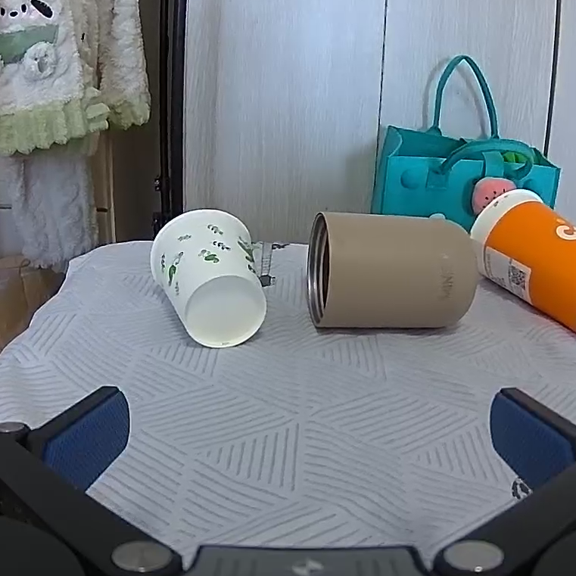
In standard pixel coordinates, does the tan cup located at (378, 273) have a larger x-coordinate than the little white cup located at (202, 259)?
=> Yes
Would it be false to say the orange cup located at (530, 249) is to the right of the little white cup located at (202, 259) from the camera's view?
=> No
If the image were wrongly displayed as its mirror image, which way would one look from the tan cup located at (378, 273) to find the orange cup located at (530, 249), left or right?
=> Left
